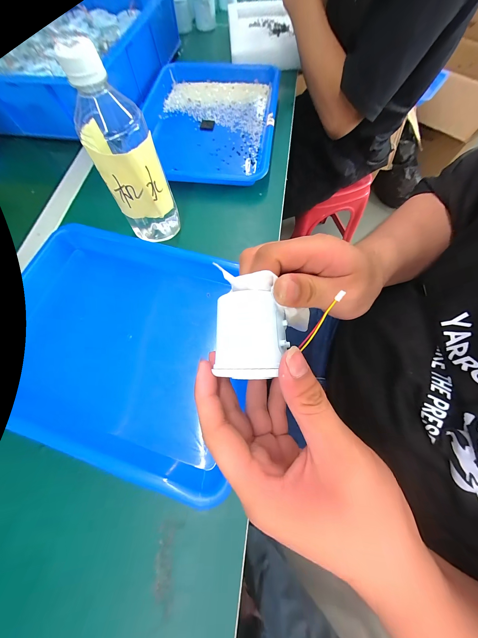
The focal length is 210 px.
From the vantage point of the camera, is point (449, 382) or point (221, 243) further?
point (221, 243)

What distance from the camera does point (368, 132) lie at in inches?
19.81

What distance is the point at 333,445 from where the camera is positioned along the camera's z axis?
0.115 meters

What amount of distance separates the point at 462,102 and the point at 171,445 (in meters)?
1.762

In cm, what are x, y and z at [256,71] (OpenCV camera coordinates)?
(3.5, -50.8, 44.2)

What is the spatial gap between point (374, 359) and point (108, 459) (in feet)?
1.000

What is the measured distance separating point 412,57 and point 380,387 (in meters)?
0.518

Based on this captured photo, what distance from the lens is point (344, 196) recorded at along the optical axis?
2.457 feet

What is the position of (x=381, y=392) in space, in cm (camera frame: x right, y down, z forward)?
(16.0, 8.3, 24.2)

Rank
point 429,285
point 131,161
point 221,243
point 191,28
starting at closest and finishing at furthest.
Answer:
1. point 131,161
2. point 429,285
3. point 221,243
4. point 191,28

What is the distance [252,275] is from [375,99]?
48.6 cm

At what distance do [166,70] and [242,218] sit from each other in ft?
1.311

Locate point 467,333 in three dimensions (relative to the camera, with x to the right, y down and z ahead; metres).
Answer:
(0.203, 0.013, 0.190)

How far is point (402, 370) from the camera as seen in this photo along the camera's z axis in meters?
0.238

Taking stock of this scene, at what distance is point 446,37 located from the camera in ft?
1.155

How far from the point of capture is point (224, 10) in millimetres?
576

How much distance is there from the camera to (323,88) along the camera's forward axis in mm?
752

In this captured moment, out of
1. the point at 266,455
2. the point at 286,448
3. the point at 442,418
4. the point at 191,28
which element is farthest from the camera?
the point at 191,28

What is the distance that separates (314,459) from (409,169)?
165.1 cm

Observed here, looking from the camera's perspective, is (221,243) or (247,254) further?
(221,243)

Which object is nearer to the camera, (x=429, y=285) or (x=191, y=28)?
(x=429, y=285)

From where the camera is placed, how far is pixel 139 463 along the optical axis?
0.684ft

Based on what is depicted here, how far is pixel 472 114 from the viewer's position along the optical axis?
3.351 ft
